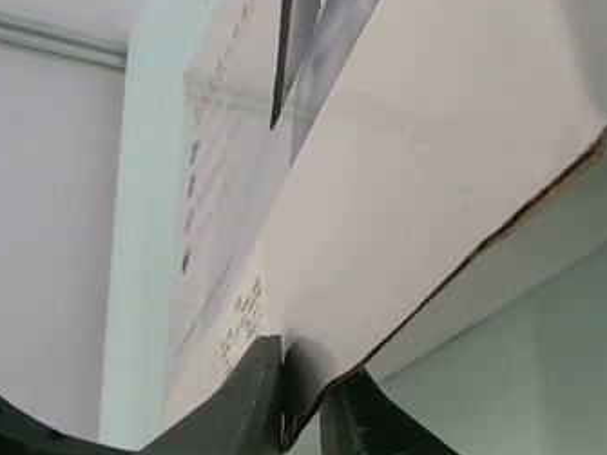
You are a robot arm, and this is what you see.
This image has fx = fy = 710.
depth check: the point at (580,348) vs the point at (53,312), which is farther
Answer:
point at (53,312)
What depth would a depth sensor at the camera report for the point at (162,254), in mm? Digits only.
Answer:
654
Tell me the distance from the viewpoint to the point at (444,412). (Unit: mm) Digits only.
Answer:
259
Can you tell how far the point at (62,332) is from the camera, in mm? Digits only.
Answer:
840
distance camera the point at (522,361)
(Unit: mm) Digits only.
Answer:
227
